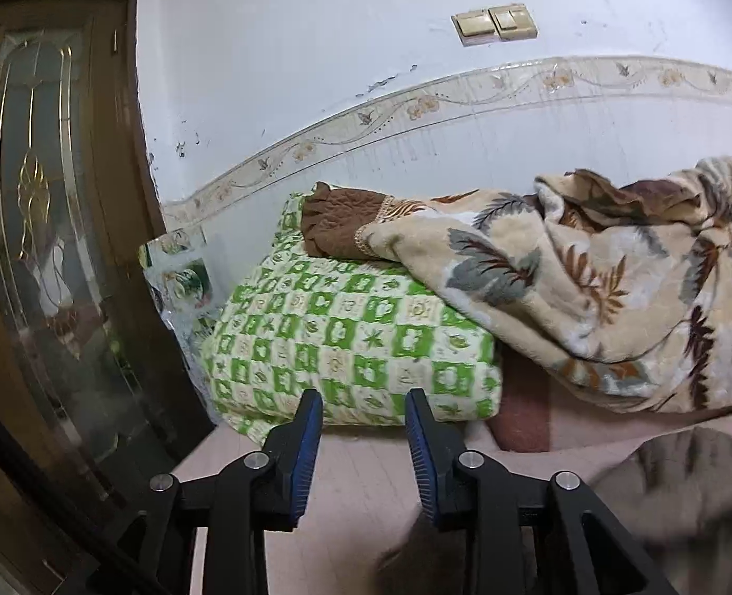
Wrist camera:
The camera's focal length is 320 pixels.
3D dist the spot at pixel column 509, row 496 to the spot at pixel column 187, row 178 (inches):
43.7
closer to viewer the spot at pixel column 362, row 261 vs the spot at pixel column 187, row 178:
spot at pixel column 362, row 261
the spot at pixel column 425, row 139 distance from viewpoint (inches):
23.9
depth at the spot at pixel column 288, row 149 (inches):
28.6
